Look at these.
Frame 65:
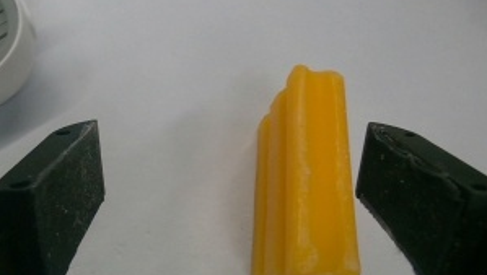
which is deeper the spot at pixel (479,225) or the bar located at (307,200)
The bar located at (307,200) sits farther back.
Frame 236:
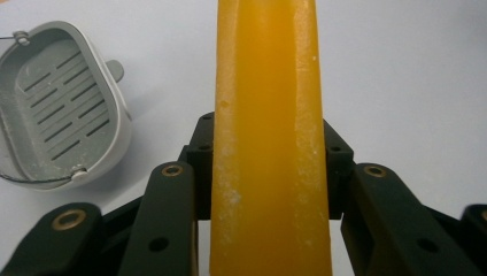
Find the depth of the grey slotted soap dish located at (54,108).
Somewhere near 18.7 centimetres.
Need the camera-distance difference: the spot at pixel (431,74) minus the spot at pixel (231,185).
The spot at pixel (431,74) is 19.5 centimetres farther back.
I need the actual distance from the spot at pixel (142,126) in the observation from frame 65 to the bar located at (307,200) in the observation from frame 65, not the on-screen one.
The distance is about 12.3 centimetres.
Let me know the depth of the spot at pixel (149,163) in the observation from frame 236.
21.0 centimetres from the camera.
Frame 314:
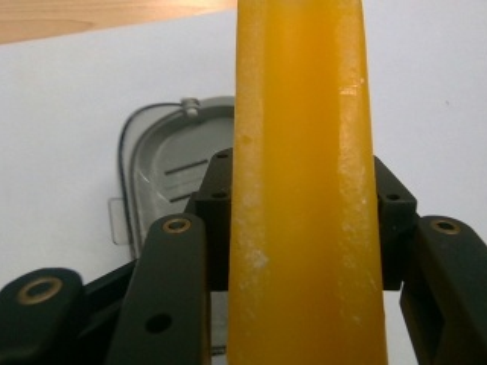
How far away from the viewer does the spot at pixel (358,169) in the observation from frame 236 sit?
Depth: 7.7 centimetres.
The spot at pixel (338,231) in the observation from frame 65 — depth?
15.3 centimetres.
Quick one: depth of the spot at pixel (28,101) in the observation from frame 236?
It's 19.2 centimetres away.
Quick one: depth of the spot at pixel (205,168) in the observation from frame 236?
I'd say 8.5 centimetres.
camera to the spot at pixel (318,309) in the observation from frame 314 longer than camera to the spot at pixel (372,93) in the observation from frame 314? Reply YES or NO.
NO
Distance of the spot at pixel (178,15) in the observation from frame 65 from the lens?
Close to 27.7 centimetres.
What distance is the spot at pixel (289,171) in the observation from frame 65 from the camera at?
It's 16.8 centimetres away.
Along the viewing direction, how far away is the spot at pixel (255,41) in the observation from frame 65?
Around 28.2 centimetres.
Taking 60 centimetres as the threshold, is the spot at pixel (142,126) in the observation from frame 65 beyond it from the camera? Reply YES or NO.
NO
